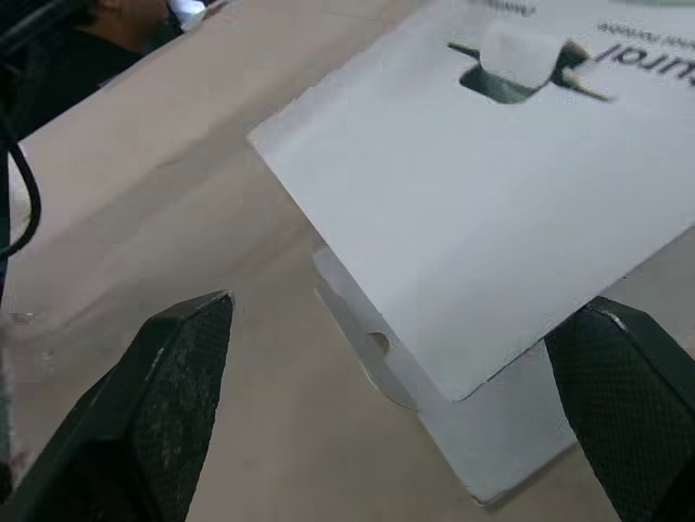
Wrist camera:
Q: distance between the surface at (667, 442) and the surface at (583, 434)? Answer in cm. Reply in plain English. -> Straight-line distance, the surface at (667, 442) to the surface at (583, 434): 2.0 cm.
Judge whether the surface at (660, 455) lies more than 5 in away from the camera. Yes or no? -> No.
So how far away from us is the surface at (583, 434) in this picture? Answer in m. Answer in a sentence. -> The surface at (583, 434) is at a depth of 0.079 m.
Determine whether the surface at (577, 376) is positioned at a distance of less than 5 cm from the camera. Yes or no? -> No.
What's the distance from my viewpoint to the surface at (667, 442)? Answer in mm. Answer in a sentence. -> From the lens, the surface at (667, 442) is about 60 mm away.
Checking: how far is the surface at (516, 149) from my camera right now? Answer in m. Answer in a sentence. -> Relative to the camera, the surface at (516, 149) sits at a depth of 0.119 m.
